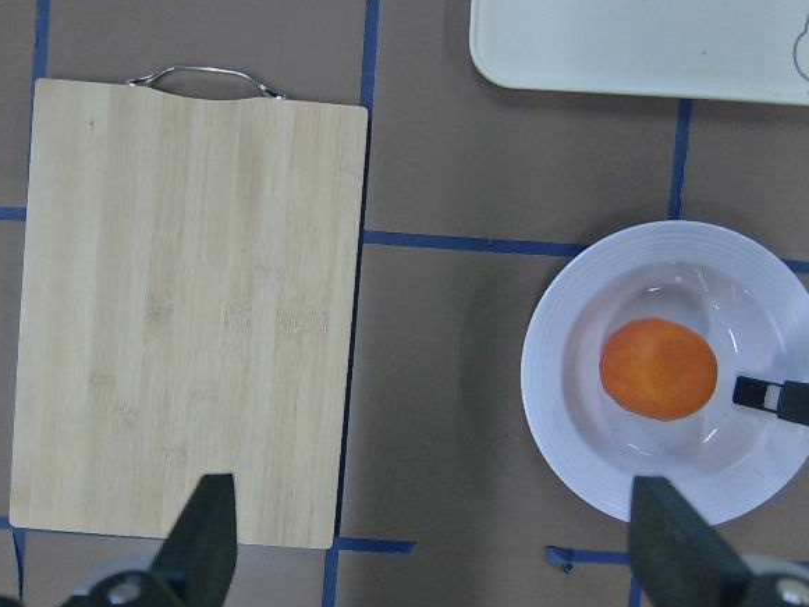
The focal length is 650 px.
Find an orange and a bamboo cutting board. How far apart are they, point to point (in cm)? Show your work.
Orange: pixel (656, 366), depth: about 45.4 cm
Bamboo cutting board: pixel (194, 224), depth: about 47.8 cm
Gap in the image plane: about 34.7 cm
Depth gap = 47.8 - 45.4 = 2.4 cm
Straight-line distance = sqrt(gap in the image plane^2 + depth gap^2) = sqrt(34.7^2 + 2.4^2) = 34.8 cm
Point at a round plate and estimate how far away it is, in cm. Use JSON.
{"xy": [689, 273], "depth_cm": 47.1}
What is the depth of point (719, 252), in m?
0.47
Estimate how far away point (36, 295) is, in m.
0.48
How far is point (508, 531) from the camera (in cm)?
50.3
